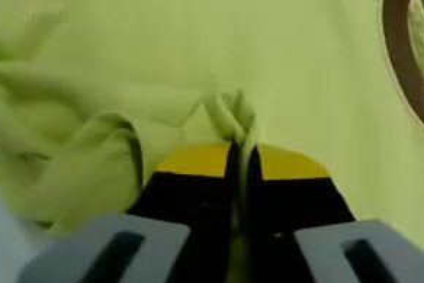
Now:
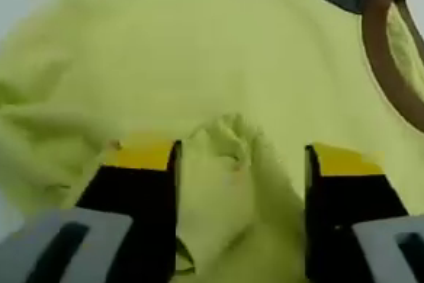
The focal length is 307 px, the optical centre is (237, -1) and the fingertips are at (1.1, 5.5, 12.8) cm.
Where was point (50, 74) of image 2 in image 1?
[38, 28]
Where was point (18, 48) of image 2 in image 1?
out of view
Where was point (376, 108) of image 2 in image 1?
[391, 100]
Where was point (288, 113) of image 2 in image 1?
[296, 96]
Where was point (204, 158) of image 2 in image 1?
[201, 139]
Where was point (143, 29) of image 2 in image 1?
out of view
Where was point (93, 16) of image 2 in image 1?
out of view
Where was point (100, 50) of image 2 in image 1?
[99, 2]
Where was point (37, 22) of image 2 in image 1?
out of view
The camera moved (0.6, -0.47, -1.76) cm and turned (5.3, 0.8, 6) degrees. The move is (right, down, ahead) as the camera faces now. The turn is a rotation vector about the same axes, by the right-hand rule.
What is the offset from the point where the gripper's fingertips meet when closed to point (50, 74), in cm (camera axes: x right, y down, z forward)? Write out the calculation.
Match in image 1: (38, 28)
Lens distortion: too large to triangulate
Estimated depth: about 14.1 cm
Right of the camera: about -10.2 cm
Down from the camera: about 4.1 cm
From the fingertips = (right, down, depth) - fingertips = (-10.2, 4.1, 14.1) - (1.1, 5.5, 12.8) = (-11.3, -1.4, 1.3) cm
Between the fingers? no
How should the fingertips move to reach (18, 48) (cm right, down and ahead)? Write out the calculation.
Match in image 1: out of view, so can't triangulate
Estimated depth: about 14.9 cm
Right of the camera: about -13.2 cm
Down from the camera: about 2.9 cm
From the fingertips = (right, down, depth) - fingertips = (-13.2, 2.9, 14.9) - (1.1, 5.5, 12.8) = (-14.3, -2.6, 2.1) cm
Between the fingers? no
